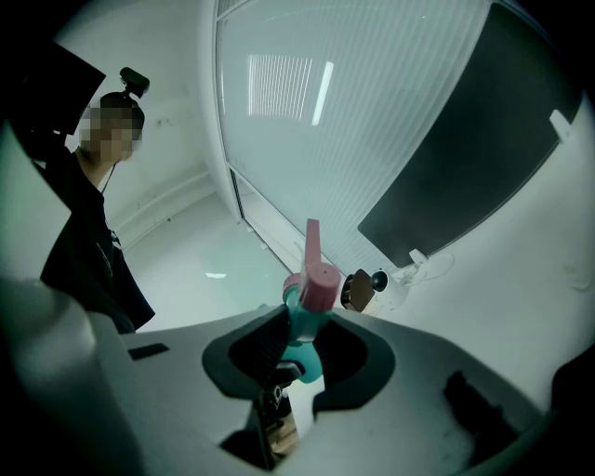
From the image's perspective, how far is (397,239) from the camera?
0.421 meters

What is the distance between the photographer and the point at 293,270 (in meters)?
2.031

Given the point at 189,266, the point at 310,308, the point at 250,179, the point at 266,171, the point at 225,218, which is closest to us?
the point at 310,308

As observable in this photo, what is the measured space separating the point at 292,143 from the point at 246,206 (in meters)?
1.622

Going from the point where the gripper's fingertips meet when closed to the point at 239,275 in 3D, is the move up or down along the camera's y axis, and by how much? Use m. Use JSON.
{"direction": "down", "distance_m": 0.463}

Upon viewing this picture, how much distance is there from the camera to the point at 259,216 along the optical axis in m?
2.226

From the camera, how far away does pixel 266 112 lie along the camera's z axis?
57.8cm

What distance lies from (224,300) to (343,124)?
6.705 ft

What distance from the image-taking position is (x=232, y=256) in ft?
6.220

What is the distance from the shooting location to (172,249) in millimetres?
1769

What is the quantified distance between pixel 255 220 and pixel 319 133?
1.947 meters

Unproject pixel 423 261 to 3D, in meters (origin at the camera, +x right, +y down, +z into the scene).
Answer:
(0.410, 0.079, 0.367)

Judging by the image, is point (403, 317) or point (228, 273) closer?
point (403, 317)

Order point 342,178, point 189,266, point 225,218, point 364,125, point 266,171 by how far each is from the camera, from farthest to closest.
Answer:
1. point 225,218
2. point 189,266
3. point 266,171
4. point 342,178
5. point 364,125

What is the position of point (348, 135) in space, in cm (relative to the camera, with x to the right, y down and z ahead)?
(16.7, -34.5, 39.7)

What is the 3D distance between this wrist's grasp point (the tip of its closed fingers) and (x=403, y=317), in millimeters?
353

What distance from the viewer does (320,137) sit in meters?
0.474

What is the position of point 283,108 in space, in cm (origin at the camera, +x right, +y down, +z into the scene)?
(-6.9, -58.0, 49.5)

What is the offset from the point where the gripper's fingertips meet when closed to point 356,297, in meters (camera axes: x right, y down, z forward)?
(0.244, 0.189, 0.417)

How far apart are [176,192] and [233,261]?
156.7 centimetres

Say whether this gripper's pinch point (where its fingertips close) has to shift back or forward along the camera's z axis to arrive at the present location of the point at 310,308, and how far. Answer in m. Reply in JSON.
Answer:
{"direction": "back", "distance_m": 0.027}

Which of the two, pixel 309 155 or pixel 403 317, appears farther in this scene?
pixel 309 155

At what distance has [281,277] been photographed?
187.4 cm

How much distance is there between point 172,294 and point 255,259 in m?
1.303

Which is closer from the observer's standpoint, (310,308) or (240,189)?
(310,308)

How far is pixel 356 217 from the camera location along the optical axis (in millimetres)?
566

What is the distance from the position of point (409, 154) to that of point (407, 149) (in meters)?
0.017
